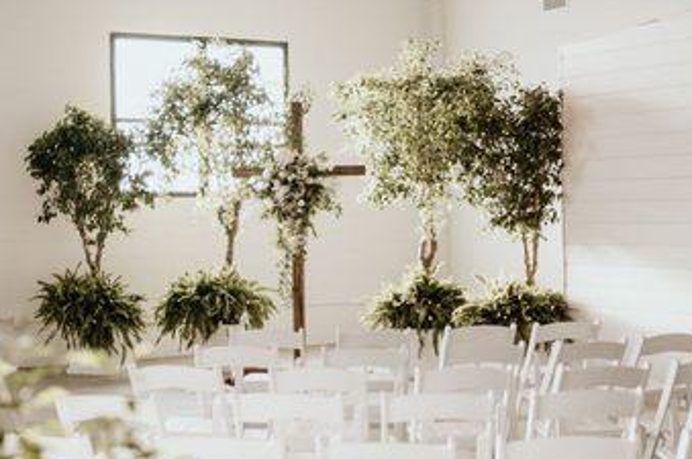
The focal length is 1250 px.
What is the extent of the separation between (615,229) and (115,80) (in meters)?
5.70

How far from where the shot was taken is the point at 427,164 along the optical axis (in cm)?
970

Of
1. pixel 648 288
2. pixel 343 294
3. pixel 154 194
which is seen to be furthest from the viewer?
pixel 343 294

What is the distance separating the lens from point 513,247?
43.9ft

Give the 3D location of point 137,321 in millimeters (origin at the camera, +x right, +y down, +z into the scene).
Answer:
(-1923, 848, 11541)

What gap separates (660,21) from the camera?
29.7ft

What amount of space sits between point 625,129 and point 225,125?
375 cm

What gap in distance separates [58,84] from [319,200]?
4.22m

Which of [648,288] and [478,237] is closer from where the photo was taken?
[648,288]

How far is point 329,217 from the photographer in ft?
46.3

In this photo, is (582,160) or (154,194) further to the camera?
(154,194)

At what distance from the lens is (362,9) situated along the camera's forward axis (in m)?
14.3

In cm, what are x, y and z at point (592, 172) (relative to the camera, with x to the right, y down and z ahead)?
(193, -45, 980)

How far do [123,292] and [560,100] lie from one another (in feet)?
15.7

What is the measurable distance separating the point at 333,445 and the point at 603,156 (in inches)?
257

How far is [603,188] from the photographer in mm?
9689

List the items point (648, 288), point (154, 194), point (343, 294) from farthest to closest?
point (343, 294)
point (154, 194)
point (648, 288)

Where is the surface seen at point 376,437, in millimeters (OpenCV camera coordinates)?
(174, 1183, 7115)

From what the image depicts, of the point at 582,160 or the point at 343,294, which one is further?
the point at 343,294

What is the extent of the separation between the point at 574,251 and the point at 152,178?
434 cm

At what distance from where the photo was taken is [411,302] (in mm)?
9436

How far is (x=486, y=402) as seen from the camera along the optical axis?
433cm

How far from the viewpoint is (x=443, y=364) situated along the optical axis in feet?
20.4
